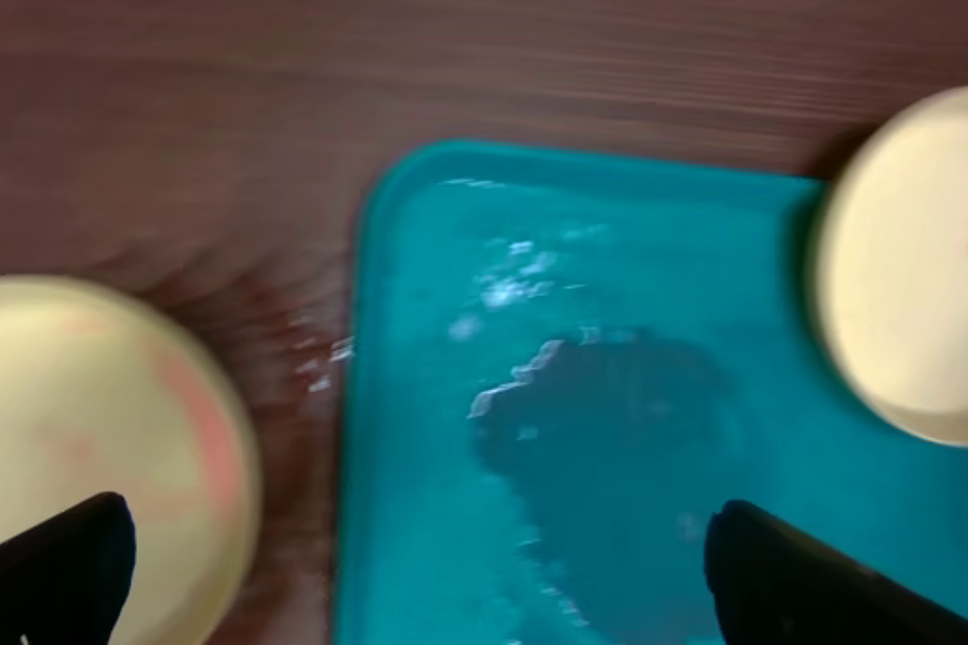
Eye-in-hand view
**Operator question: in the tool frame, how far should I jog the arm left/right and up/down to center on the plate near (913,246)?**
Right: 26.8 centimetres, then down: 3.7 centimetres

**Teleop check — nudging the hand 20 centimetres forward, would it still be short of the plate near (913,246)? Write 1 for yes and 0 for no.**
1

